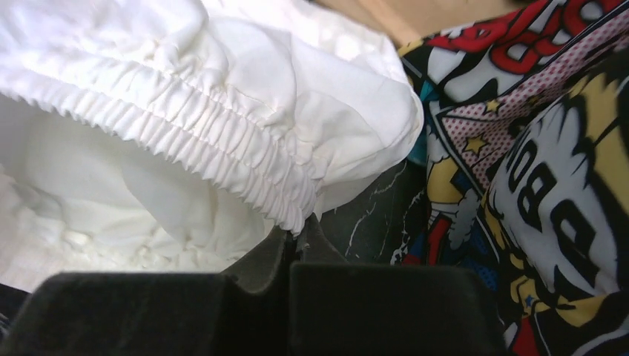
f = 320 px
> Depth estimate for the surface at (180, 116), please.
10.6 centimetres.
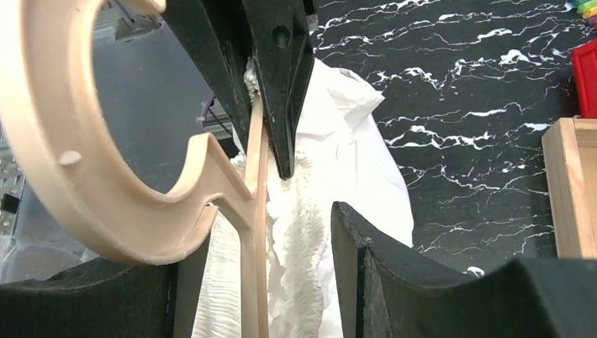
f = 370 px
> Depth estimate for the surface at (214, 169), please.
11.6 centimetres.
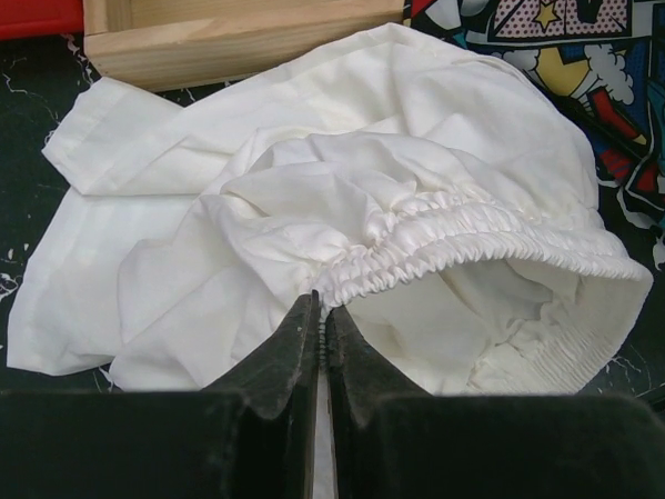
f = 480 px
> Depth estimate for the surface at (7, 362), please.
31.0 centimetres.
